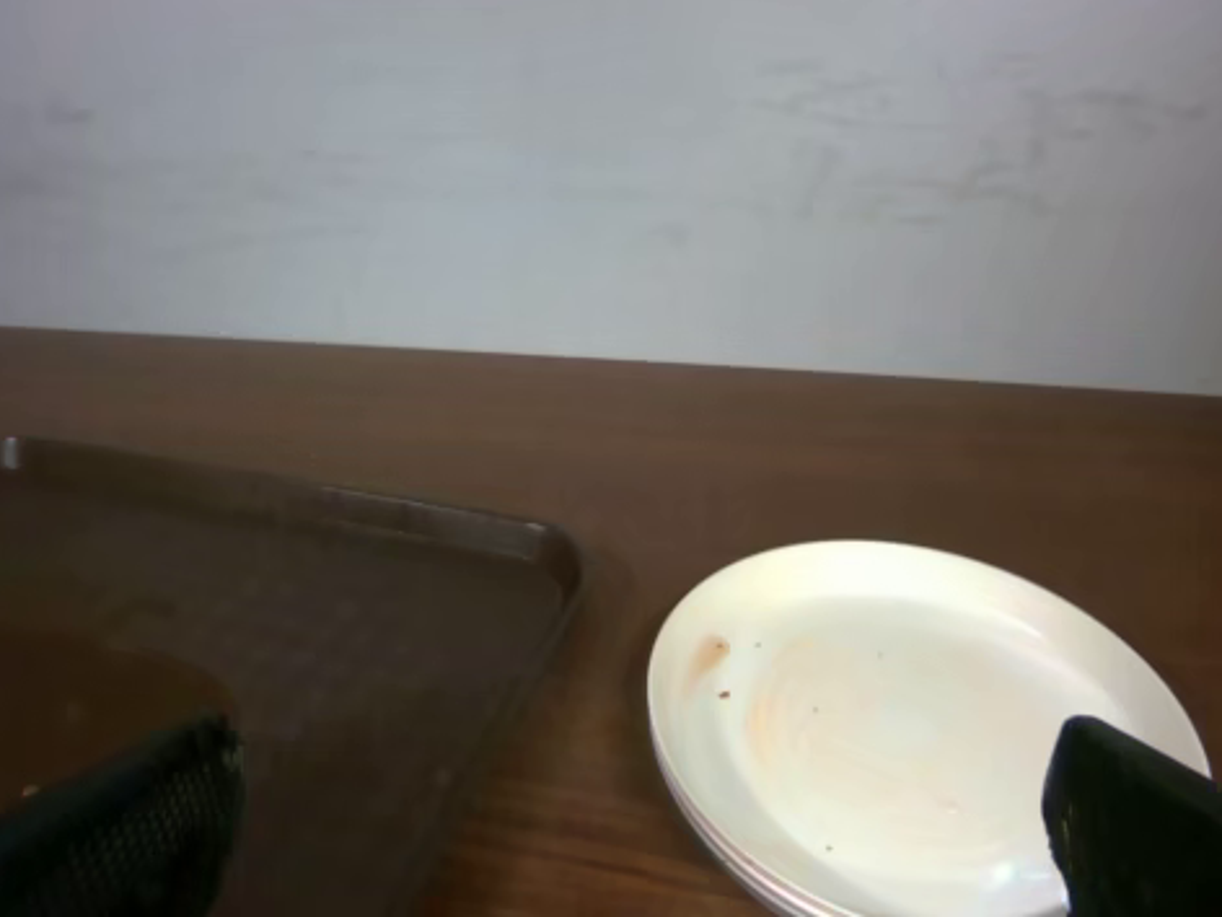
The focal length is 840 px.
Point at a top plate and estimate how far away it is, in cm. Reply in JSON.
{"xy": [920, 726], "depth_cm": 30.9}
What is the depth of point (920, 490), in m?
0.474
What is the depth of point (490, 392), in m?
0.593
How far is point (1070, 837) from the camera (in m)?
0.090
